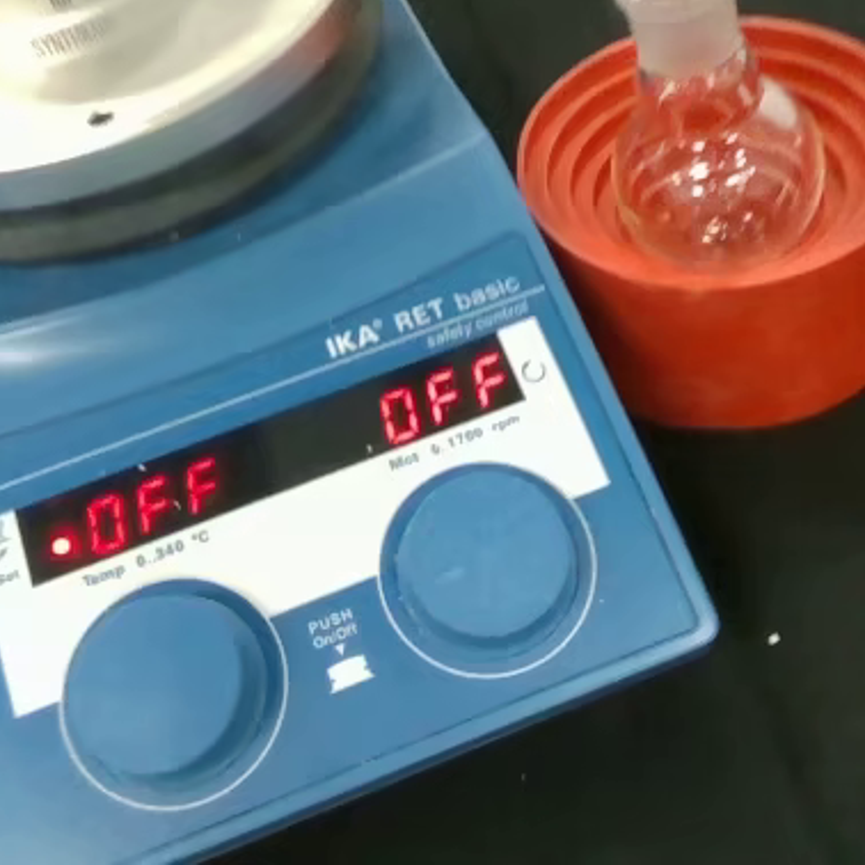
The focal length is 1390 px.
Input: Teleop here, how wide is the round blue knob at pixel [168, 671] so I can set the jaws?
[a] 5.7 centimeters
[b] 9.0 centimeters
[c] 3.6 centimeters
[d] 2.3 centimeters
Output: c
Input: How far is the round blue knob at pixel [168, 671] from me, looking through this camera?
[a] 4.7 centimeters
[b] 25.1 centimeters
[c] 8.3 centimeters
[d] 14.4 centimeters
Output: b
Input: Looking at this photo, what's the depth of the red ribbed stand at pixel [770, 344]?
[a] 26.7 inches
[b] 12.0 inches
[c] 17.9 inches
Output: b
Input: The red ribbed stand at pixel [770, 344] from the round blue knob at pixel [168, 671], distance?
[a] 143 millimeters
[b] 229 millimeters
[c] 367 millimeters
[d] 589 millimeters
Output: a
